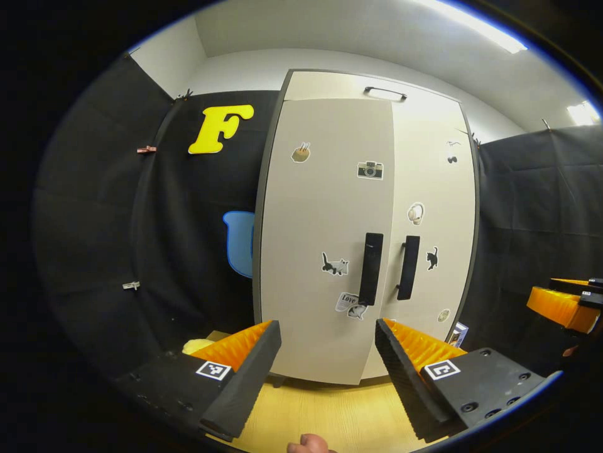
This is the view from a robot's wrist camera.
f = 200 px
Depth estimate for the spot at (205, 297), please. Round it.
32 inches
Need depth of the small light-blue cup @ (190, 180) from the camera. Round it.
not in the image
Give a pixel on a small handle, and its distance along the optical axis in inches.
(385, 90), 16 inches
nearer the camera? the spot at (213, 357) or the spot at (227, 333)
the spot at (213, 357)
